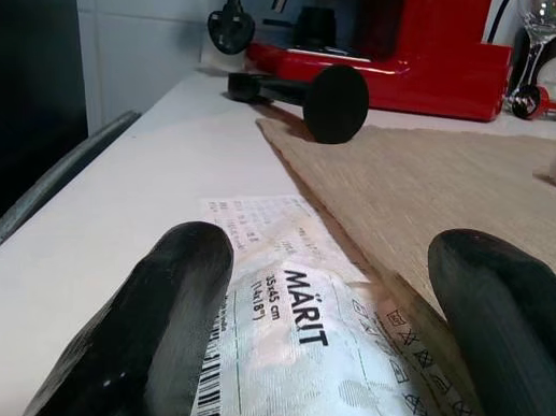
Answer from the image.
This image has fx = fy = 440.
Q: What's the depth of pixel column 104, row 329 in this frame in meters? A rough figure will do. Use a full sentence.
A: The camera is separated from pixel column 104, row 329 by 0.06 m.
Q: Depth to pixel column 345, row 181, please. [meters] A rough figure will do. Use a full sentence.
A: Looking through the camera, pixel column 345, row 181 is about 0.22 m away.
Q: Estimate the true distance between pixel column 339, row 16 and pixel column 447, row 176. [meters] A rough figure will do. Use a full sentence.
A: Measured in 3D, the distance from pixel column 339, row 16 to pixel column 447, row 176 is 0.38 m.
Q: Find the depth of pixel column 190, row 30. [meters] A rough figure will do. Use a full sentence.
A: The camera's distance to pixel column 190, row 30 comes out to 0.58 m.
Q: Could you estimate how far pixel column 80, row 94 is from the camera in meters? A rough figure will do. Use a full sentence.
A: The camera is separated from pixel column 80, row 94 by 0.52 m.
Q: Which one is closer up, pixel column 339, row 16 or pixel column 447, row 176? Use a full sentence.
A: Of pixel column 339, row 16 and pixel column 447, row 176, nearest the camera position is pixel column 447, row 176.
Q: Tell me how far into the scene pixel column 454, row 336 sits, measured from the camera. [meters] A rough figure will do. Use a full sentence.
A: The estimated depth of pixel column 454, row 336 from the camera is 0.09 m.
